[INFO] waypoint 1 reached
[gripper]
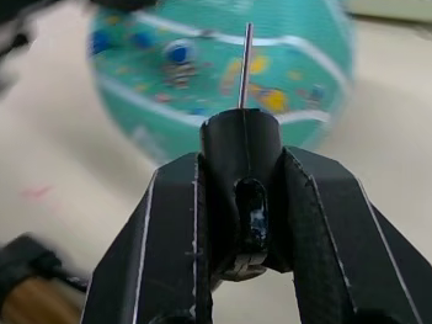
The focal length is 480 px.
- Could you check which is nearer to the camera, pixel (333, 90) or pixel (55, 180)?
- Pixel (333, 90)
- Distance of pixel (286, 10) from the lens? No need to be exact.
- ~0.26 metres
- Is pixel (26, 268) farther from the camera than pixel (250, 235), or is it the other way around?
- Pixel (26, 268)
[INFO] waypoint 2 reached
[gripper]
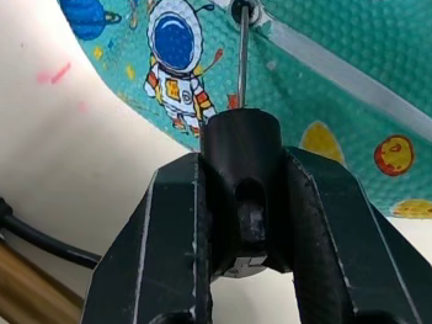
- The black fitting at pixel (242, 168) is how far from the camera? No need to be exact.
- ~0.09 metres
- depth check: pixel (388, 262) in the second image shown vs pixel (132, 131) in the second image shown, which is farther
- Pixel (132, 131) in the second image shown
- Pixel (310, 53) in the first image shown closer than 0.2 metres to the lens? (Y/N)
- N
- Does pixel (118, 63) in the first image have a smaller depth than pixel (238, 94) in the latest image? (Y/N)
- N
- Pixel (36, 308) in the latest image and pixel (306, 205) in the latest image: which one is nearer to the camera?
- Pixel (306, 205) in the latest image
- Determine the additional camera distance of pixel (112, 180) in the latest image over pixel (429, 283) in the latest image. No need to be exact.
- ~0.18 metres
